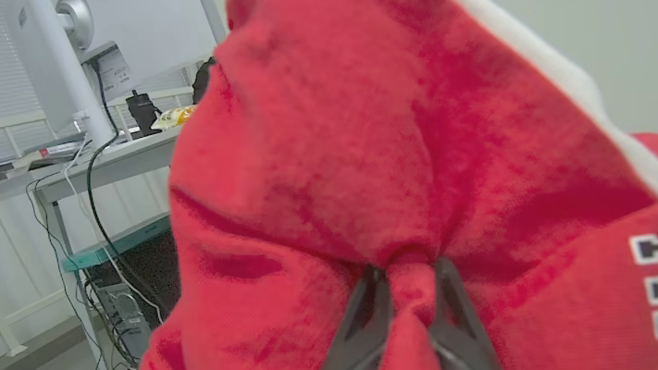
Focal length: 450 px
### Can you tell me whether pixel (108,134) or pixel (613,52) is closer to the camera?
Pretty sure it's pixel (613,52).

### Can you tell me whether pixel (59,287) or pixel (116,23) is closer to the camera?
Pretty sure it's pixel (116,23).

### Less than 9 feet between the lens and pixel (45,63)?
yes

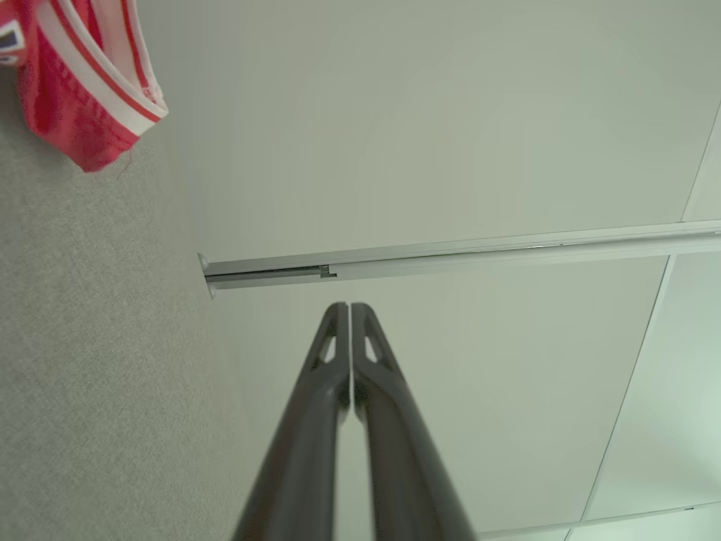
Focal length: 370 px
### Can you tell me whether pixel (430,27) or the garment at (79,83) is closer to the camera?
Pretty sure it's the garment at (79,83).

### Can you tell me whether pixel (635,279) or pixel (479,411) is closer to the camera?
Pretty sure it's pixel (635,279).

### Less than 0.3 feet between the lens and pixel (40,403)?
no

